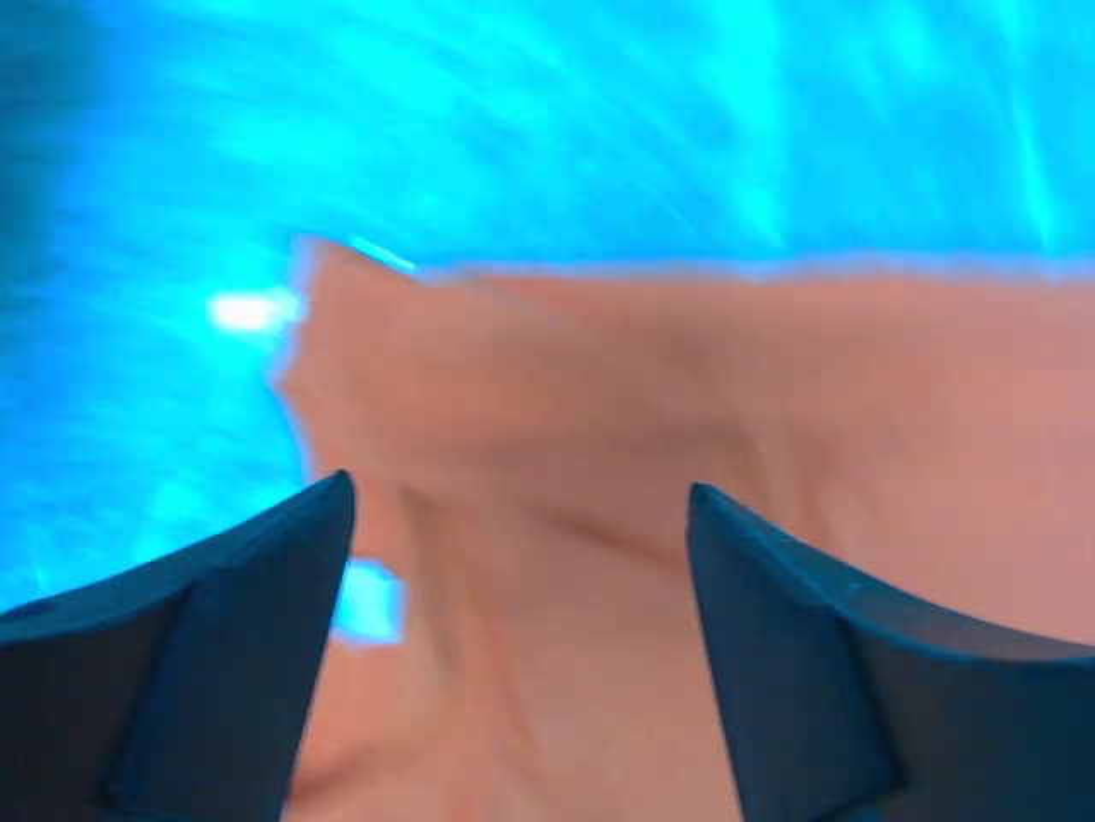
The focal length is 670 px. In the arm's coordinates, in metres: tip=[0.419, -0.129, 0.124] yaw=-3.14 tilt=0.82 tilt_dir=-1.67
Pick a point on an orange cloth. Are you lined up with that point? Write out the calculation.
Orange cloth: at (522, 418)
Spot straight below the gripper: (500, 442)
Error right in the image: about 0.008 m
Error up in the image: about 0.009 m
Image right, in the arm's axes = (cos(yaw), sin(yaw)) = (cos(-3.14), sin(-3.14)) = (-1.000, -0.002)
Image up, in the arm's axes = (-sin(yaw), cos(yaw)) = (0.002, -1.000)
Move = error right * image right + error up * image up = 0.008 * (-1.000, -0.002) + 0.009 * (0.002, -1.000) = (-0.008, -0.009) m
Target = tip + move = (0.419, -0.129) + (-0.008, -0.009) = (0.411, -0.138) m
Distance to move = sqrt((-0.008)^2 + (-0.009)^2) = 0.012 m
Lined up (within 0.02 m)? 0.012 < 0.02, so yes
